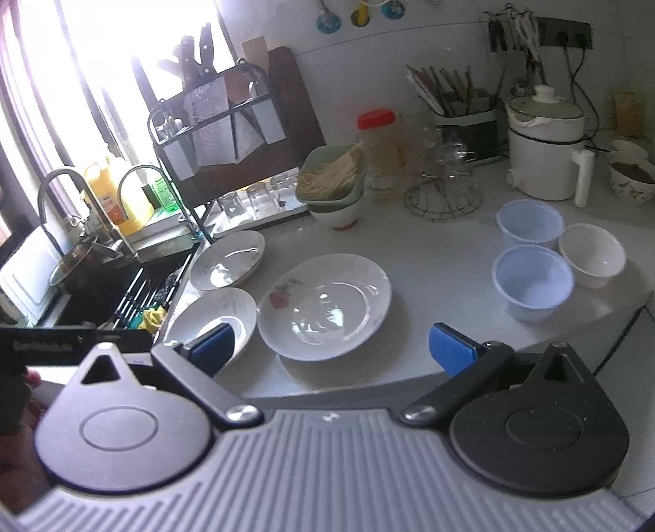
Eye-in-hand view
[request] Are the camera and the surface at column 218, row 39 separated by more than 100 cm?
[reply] no
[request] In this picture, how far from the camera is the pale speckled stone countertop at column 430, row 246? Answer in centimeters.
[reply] Somewhere near 50.6 cm.
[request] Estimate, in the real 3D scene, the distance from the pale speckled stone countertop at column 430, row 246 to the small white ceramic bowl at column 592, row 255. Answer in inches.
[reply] It's about 11.6 in.
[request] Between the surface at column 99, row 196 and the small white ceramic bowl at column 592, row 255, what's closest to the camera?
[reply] I'd say the small white ceramic bowl at column 592, row 255.
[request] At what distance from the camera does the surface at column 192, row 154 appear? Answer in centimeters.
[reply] It's 59.2 cm away.
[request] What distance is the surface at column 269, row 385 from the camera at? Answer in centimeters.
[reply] Roughly 38.4 cm.
